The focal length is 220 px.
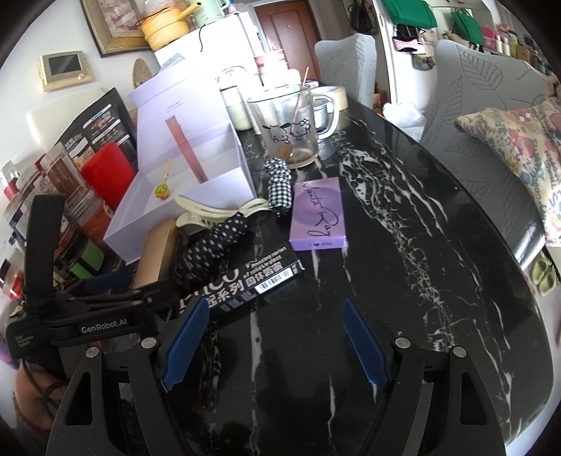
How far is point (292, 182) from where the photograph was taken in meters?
0.277

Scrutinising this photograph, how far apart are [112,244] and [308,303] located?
272 millimetres

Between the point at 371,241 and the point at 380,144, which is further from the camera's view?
the point at 380,144

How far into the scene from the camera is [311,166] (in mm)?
290

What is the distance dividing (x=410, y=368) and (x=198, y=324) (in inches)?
3.78

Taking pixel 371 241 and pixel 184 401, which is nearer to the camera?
pixel 184 401

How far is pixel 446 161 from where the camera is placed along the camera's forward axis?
339 mm

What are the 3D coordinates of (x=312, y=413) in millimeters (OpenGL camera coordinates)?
(25, -117, -109)

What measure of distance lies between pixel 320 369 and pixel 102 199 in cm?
43.7

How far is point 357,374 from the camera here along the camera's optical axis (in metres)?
0.119

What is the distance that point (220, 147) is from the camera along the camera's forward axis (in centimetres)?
40.2

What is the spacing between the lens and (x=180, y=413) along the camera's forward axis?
0.407ft

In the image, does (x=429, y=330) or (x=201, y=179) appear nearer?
(x=429, y=330)

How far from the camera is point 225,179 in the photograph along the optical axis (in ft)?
0.749

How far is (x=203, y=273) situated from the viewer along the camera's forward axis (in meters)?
0.205

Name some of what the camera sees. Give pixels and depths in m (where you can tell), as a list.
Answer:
- polka-dot scrunchie (210, 246): 0.208 m
- purple box (317, 214): 0.203 m
- black lip-gloss box (252, 281): 0.172 m
- glass mug (288, 123)
- cushion (519, 151)

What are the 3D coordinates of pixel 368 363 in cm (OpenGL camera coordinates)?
(3.8, -5.1, -7.3)

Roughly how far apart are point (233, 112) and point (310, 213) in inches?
14.55
